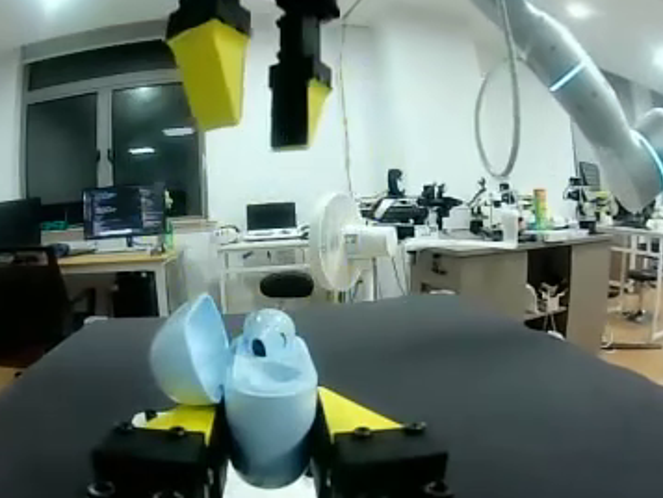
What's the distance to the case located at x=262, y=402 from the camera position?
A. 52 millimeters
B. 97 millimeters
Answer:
B.
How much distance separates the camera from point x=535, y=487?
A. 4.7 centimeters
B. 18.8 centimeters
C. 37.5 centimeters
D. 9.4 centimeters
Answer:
B.
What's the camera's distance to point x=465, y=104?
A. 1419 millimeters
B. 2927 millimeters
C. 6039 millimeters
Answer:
B.
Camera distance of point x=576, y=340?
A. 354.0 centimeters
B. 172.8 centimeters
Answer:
B.
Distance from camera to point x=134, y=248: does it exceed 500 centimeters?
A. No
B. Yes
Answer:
A.
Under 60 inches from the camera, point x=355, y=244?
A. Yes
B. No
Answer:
A.
